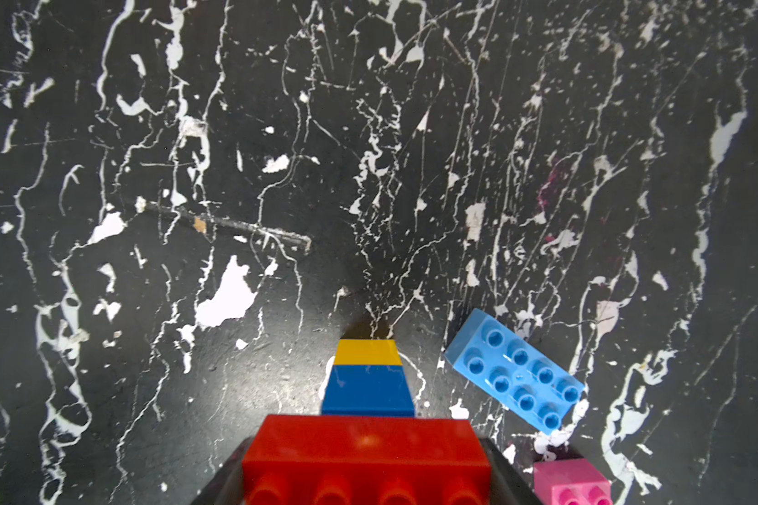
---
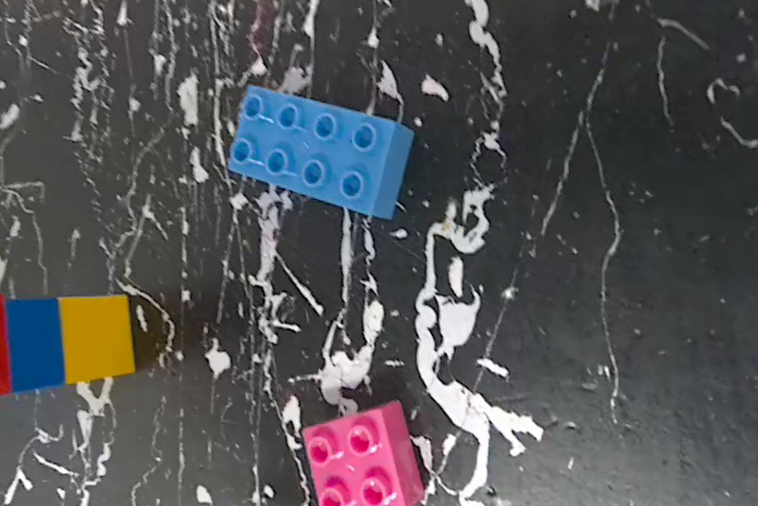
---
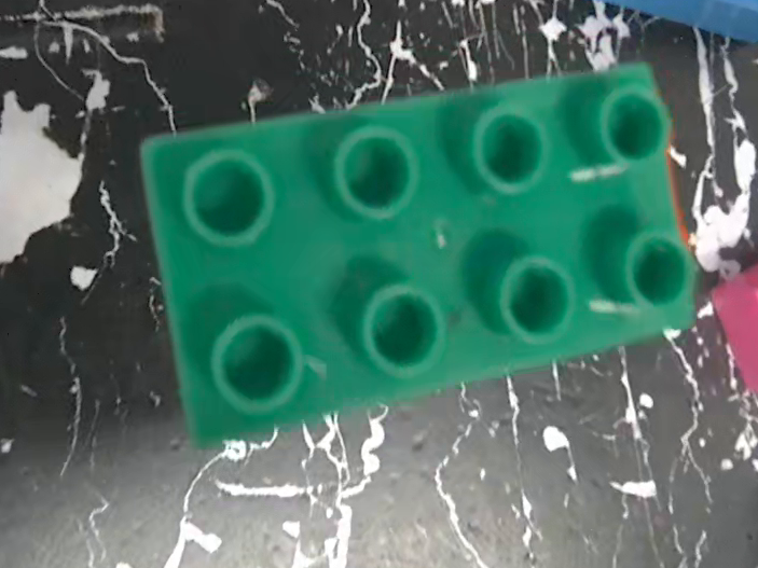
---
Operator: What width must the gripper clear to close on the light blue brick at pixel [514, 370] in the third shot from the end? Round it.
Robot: 0.03 m.
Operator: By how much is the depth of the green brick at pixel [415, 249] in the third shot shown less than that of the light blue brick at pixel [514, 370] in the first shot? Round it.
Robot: 0.08 m.
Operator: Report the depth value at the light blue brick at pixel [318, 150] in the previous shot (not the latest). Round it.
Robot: 0.26 m.
